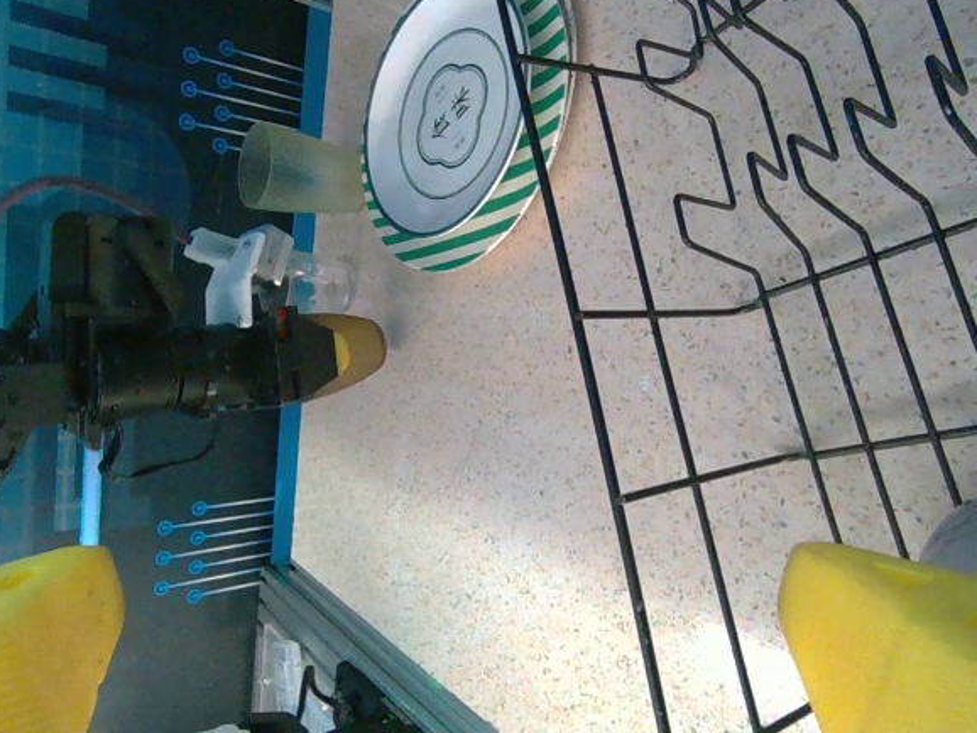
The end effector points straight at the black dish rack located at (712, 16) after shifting 6.1 inches to the right and 2.7 inches up.
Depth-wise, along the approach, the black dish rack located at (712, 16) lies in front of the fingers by 13.8 inches.
